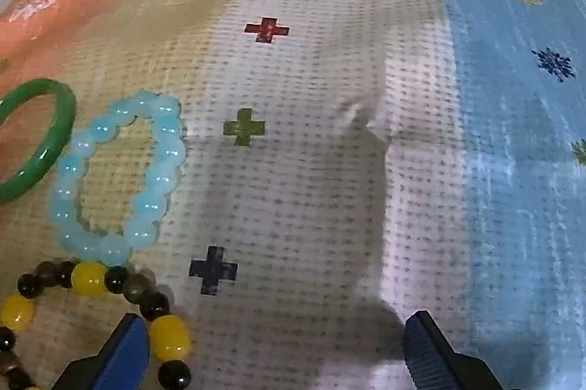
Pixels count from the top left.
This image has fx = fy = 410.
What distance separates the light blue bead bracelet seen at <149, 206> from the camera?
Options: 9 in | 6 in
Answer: 6 in
